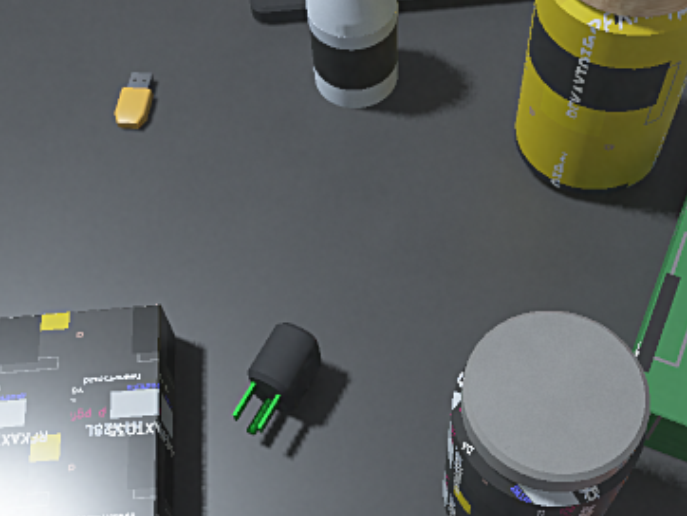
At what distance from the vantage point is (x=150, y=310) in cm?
45.0

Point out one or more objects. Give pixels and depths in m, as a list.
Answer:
- plug (135, 101): 0.546 m
- box (38, 442): 0.420 m
- charger (281, 374): 0.431 m

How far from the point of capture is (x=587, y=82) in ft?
1.423

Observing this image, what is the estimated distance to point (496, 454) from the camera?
320 millimetres

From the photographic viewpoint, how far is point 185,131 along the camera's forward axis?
543 millimetres

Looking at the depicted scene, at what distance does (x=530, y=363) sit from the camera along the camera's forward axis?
0.333 metres

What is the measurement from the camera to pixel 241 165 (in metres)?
0.529

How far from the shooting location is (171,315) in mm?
487
